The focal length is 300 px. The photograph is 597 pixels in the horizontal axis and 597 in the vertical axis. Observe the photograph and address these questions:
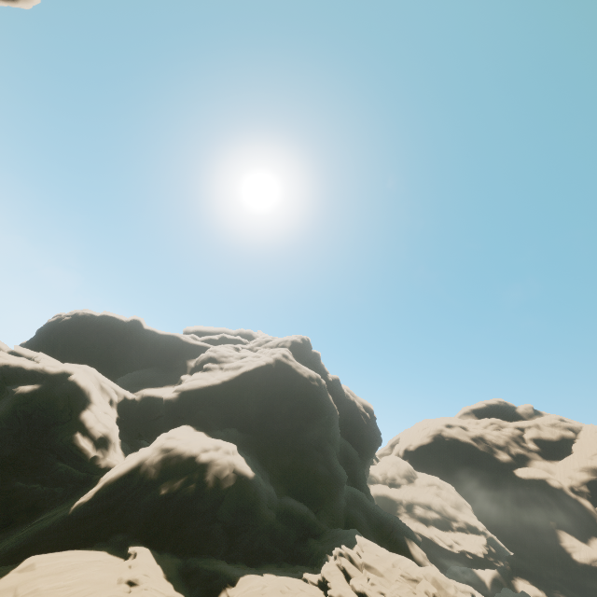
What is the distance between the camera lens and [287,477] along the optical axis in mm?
33438

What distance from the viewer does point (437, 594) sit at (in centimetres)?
1672

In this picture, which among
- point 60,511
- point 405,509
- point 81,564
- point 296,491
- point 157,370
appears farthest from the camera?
point 405,509

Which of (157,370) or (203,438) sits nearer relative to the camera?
(203,438)

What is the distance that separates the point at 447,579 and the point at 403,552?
2448 centimetres

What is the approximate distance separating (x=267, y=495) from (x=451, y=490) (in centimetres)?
7284

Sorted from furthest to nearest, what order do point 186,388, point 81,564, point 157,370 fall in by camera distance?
point 157,370 > point 186,388 > point 81,564

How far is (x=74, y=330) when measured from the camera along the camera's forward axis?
151ft

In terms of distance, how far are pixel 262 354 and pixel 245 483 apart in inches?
970

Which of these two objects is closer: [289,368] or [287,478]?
[287,478]

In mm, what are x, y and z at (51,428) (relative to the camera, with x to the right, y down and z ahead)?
(-17926, 9454, 21688)

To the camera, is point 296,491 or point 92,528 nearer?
point 92,528

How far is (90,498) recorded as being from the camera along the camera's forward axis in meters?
19.8

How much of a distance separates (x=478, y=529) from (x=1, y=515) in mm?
82112

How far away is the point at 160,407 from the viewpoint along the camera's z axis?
109 feet

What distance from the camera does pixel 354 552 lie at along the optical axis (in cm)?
2075

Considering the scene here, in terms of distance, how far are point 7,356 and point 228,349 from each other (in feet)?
89.7

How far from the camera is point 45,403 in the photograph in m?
22.4

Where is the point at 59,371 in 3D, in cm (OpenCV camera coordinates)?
(-1996, 611, 2491)

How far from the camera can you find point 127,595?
45.5 feet

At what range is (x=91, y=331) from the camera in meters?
46.6

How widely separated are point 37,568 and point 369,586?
17271 millimetres

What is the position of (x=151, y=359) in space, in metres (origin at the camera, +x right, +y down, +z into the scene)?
(-23.19, 9.65, 47.12)
